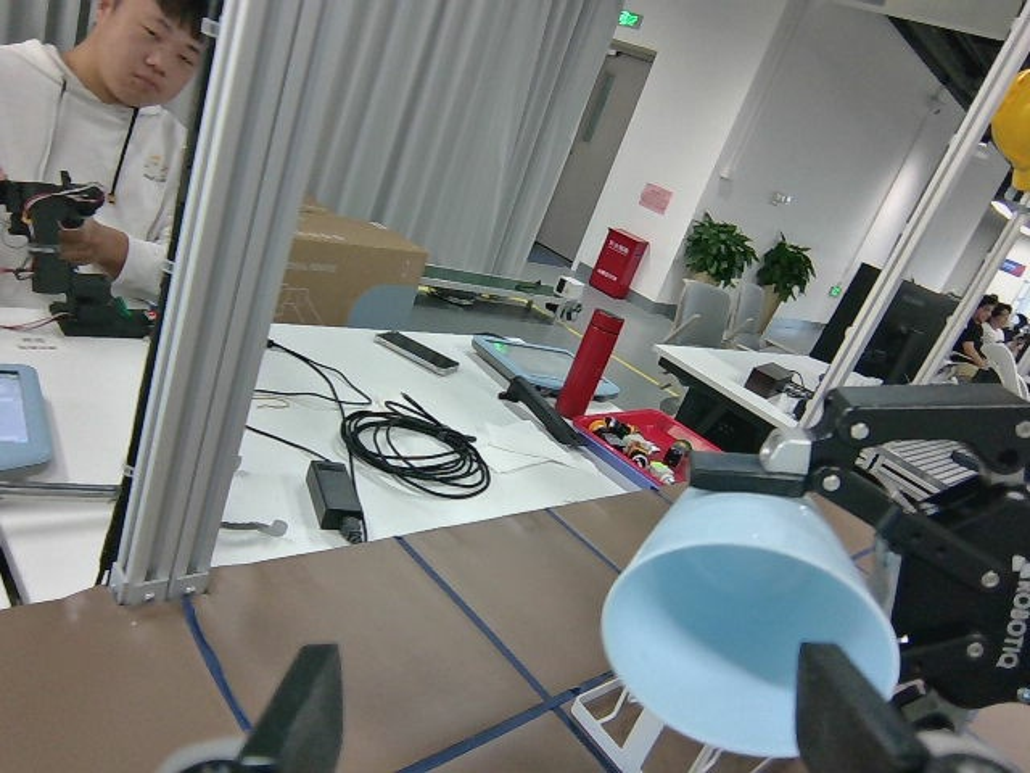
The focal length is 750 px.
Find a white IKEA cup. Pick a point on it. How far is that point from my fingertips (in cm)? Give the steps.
Where the fingertips would meet: at (577, 657), depth ≈ 16.0 cm
White IKEA cup: at (742, 578), depth ≈ 26.7 cm
Ahead = object depth − fingertip depth = 26.7 − 16.0 = 10.7 cm
Right of the fingertips ≈ 6.7 cm
Down from the fingertips ≈ 1.0 cm
Straight-line distance = √(ahead² + right² + down²) = √(10.7² + 6.7² + 1.0²) = 12.7 cm
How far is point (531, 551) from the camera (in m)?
0.846
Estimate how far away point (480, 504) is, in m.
1.055
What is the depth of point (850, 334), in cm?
133.8
